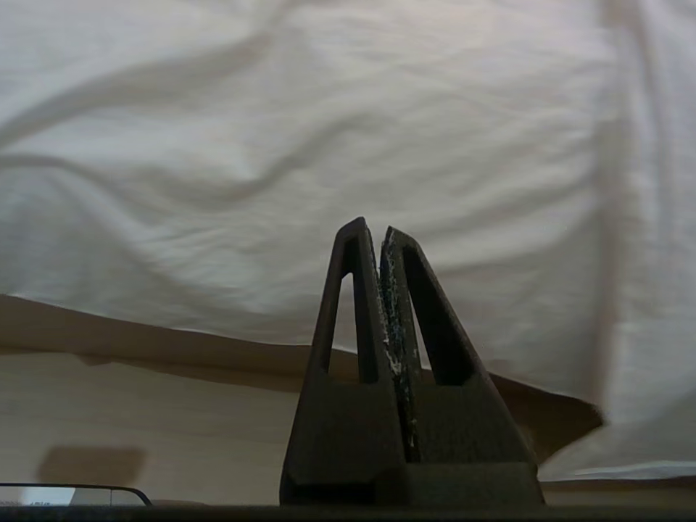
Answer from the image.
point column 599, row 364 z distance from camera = 16.5 inches
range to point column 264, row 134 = 16.8 inches
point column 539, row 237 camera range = 16.7 inches
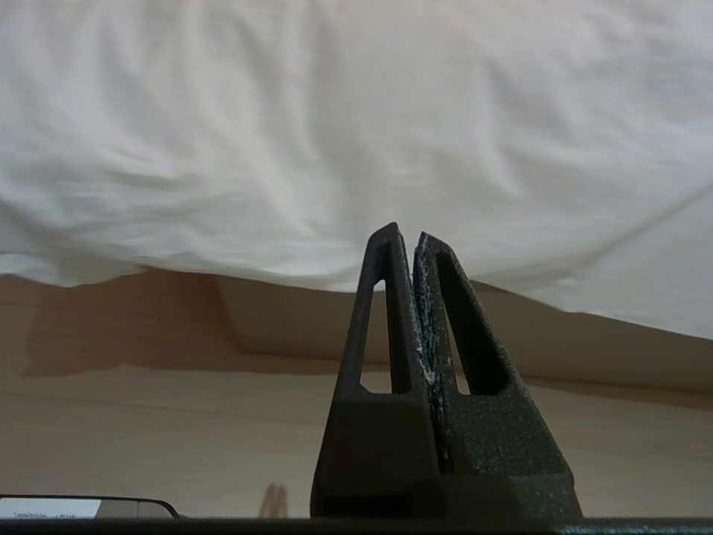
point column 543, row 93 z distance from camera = 17.3 inches
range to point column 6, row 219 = 17.7 inches
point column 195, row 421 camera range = 33.0 inches
